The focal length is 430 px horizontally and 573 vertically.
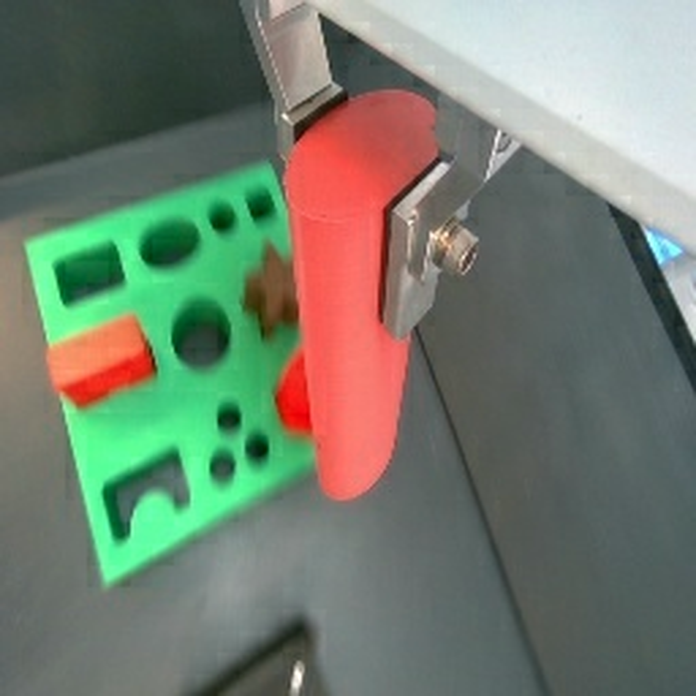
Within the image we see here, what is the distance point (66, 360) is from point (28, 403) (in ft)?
0.39

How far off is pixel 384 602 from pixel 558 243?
315 millimetres

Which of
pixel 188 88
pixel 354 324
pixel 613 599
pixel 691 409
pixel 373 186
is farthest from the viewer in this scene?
pixel 188 88

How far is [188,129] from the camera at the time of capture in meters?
0.48

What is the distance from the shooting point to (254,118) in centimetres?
50.6

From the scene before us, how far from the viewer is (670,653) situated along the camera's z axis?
0.38 m

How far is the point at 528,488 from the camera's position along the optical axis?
434 mm

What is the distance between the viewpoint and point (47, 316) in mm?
353

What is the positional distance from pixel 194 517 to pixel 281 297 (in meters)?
0.15

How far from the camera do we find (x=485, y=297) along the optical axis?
44.9 cm

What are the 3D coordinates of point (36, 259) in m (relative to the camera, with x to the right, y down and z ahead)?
(-0.261, -0.057, 0.362)

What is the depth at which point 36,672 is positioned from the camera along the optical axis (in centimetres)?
33.9

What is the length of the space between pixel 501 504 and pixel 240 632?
11.00 inches

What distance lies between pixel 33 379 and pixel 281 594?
27.2cm

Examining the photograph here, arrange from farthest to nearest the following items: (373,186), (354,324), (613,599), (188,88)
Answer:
(188,88) → (613,599) → (354,324) → (373,186)

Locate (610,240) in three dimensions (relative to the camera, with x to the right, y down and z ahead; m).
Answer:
(0.249, -0.074, 0.387)

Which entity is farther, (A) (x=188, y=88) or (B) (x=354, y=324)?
(A) (x=188, y=88)

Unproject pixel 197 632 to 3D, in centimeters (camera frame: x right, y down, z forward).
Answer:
(-12.7, 19.0, 37.3)

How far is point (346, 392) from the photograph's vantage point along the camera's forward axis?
0.538 feet

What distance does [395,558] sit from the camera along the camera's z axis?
43.2 centimetres

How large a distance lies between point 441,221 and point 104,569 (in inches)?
13.24

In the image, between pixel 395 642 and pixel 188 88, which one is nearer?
pixel 395 642

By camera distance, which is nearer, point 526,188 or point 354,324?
point 354,324
